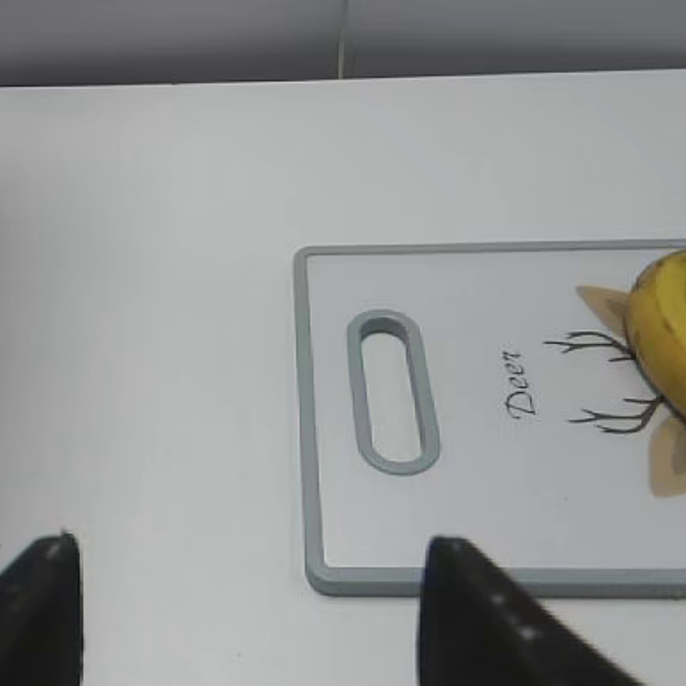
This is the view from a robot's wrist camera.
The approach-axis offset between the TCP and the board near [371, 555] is 233 mm.
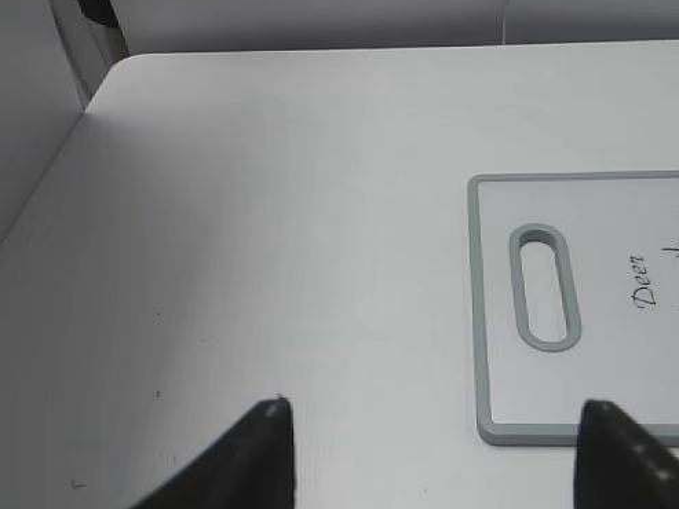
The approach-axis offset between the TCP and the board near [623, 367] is 259 mm.
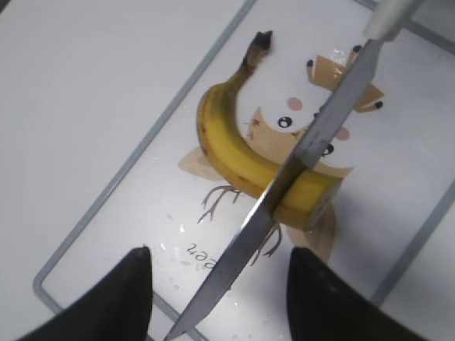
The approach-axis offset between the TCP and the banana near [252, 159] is 167 mm.
